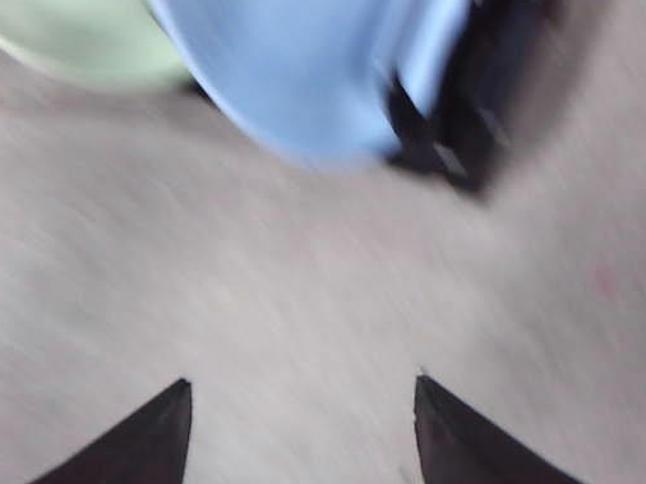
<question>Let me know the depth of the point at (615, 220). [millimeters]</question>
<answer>294</answer>
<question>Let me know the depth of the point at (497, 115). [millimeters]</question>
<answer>239</answer>
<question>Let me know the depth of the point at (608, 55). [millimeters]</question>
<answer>316</answer>
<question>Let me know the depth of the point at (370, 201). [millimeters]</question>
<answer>315</answer>
